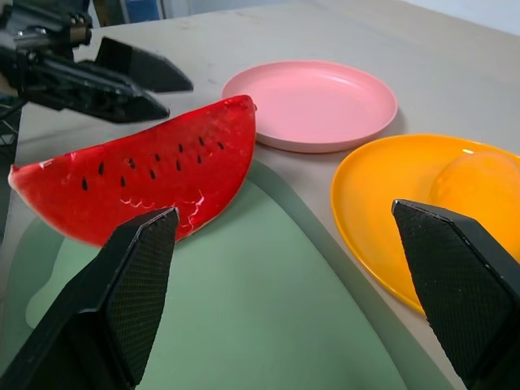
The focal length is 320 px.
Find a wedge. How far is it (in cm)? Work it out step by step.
Position in the image: (139, 174)
Opposite edges: (43, 219), (253, 153)
Size in the image = √((253 − 43)² + (219 − 153)²) = 220 px
Actual size ≈ 14.2 cm
Distance from the camera = focal length × actual size / size in the image = 320 × 14.2 / 220 = 20.7 cm
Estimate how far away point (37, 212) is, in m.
0.181
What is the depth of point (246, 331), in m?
0.179
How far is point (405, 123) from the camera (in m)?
0.341
